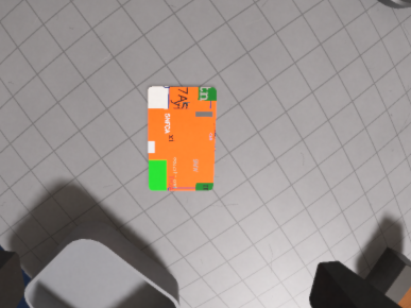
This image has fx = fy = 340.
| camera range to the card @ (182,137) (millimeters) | 270 |
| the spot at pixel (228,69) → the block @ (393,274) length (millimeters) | 266 |
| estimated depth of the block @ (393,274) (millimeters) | 301 |
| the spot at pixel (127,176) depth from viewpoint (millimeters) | 274 |
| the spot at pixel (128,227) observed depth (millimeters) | 286 |
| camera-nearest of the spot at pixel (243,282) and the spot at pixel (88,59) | spot at pixel (88,59) |
